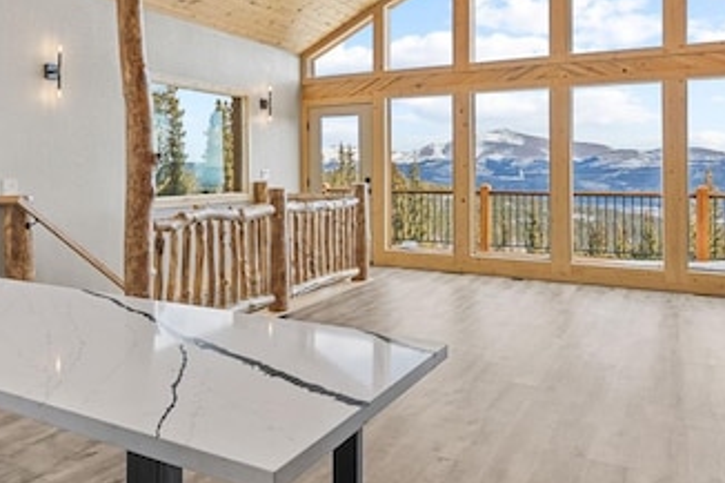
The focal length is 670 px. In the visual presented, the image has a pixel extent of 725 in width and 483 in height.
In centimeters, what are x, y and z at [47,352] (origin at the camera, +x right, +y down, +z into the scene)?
(-80, 28, 161)

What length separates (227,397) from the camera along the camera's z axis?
4.52 ft

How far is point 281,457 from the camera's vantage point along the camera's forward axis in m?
1.12

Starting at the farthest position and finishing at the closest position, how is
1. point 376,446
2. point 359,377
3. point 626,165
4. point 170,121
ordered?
point 626,165
point 170,121
point 376,446
point 359,377

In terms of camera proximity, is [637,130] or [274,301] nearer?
[274,301]

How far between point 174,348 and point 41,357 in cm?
33

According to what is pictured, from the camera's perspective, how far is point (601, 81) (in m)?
7.58

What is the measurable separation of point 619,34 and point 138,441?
24.6ft

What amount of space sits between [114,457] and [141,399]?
1780mm

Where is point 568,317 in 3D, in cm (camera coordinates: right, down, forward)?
(166, 60, 606)

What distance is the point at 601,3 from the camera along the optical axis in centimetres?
755

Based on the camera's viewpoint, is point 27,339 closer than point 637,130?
Yes

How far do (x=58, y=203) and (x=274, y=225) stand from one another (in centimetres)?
182

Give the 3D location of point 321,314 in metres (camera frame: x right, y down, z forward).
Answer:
(-0.38, 0.61, 5.75)

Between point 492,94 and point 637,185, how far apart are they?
1.83m

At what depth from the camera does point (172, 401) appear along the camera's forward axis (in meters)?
1.32

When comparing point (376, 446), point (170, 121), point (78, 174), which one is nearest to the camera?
point (376, 446)

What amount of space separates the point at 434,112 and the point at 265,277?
3675 millimetres

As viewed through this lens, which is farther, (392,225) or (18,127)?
(392,225)

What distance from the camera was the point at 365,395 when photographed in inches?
57.5

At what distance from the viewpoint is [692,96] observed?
7.41 metres

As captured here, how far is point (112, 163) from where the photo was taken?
554cm

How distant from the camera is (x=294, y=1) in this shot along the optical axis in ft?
23.3
